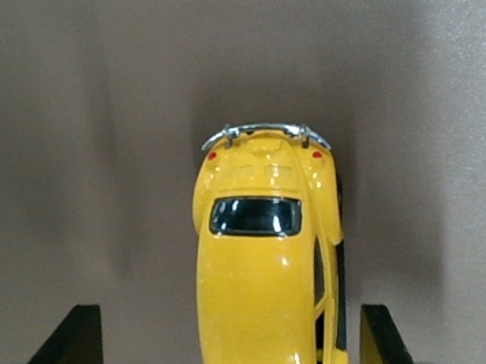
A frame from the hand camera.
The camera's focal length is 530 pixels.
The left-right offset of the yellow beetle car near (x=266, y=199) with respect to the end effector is one centimetre right.
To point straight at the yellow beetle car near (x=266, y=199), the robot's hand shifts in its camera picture up.
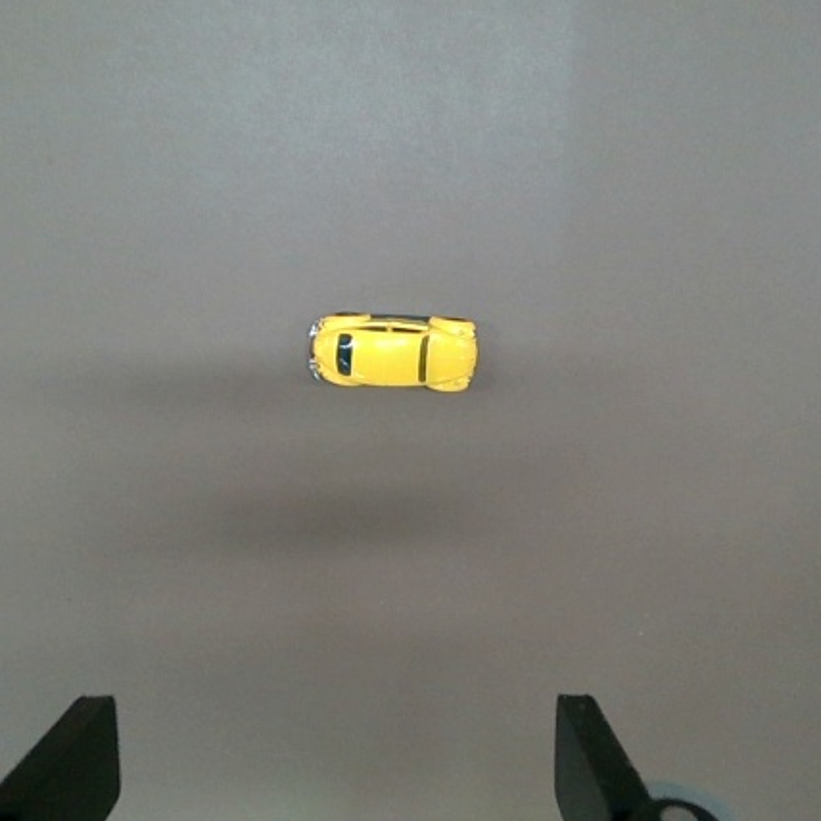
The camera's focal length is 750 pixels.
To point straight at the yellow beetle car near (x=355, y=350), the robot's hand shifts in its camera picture up.
